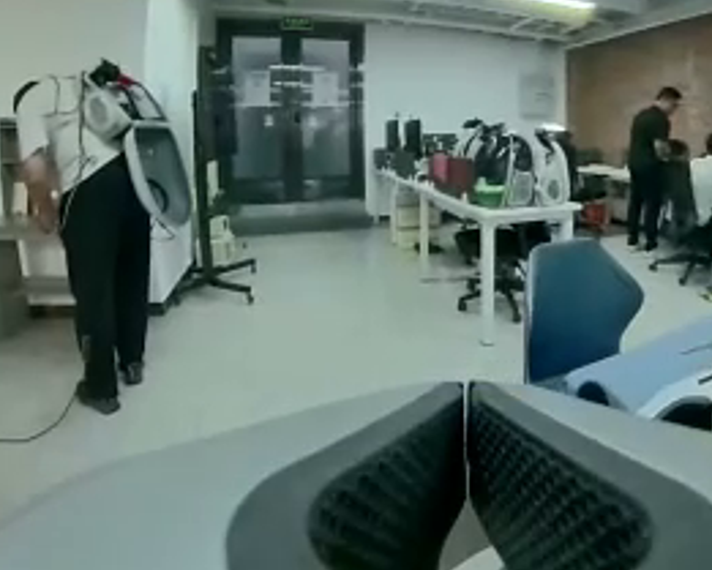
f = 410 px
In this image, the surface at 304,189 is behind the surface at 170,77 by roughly 2.55 meters.
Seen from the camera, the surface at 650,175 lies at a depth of 3.09 meters.
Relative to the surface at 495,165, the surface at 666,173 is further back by 0.54 meters.
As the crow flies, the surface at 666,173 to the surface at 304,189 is 4.34 meters.
